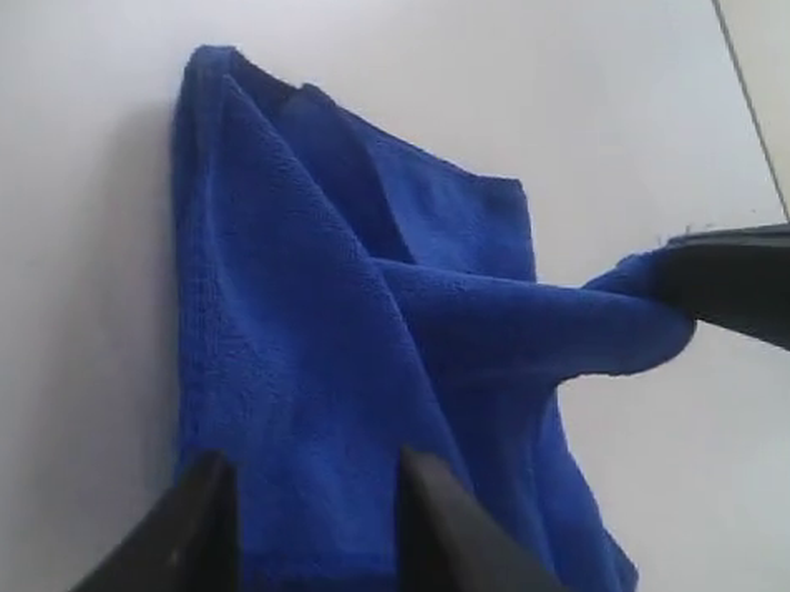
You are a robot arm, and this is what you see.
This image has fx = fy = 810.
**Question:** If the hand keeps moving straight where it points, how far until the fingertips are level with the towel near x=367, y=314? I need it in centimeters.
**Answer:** I'd say 9.6 centimeters.

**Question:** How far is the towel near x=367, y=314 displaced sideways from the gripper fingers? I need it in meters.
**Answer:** Something like 0.015 meters to the right.

